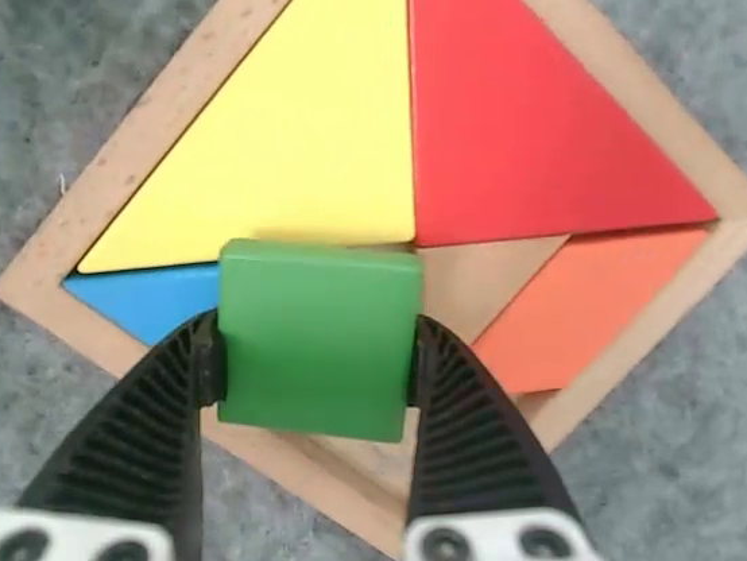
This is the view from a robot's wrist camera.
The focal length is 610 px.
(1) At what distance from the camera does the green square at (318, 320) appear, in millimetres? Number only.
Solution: 113
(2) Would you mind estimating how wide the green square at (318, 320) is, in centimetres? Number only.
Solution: 3.6
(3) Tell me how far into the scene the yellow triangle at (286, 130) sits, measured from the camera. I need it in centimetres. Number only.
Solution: 12.2
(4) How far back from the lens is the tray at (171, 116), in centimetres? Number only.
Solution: 11.9
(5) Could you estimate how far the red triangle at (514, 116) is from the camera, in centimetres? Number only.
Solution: 12.5
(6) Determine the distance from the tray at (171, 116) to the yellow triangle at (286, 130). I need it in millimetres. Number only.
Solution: 22
